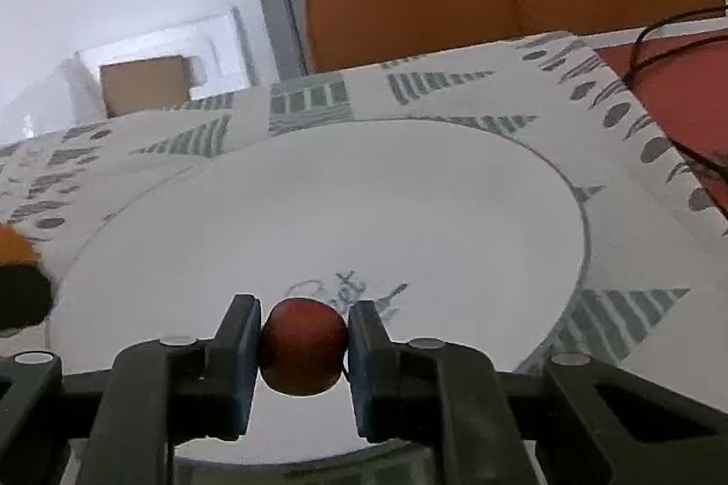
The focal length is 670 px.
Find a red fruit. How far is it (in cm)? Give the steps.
Location: (304, 347)
Endpoints: (295, 397), (309, 299)
Size in pixels = sqrt((309 - 295)**2 + (397 - 299)**2) = 99 px
Actual size ~ 1.8 cm
Depth = focal length * actual size / size in pixels = 670 * 1.8 / 99 = 12.2 cm
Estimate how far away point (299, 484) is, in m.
0.18
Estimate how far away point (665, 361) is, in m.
0.19
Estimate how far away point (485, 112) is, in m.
0.36
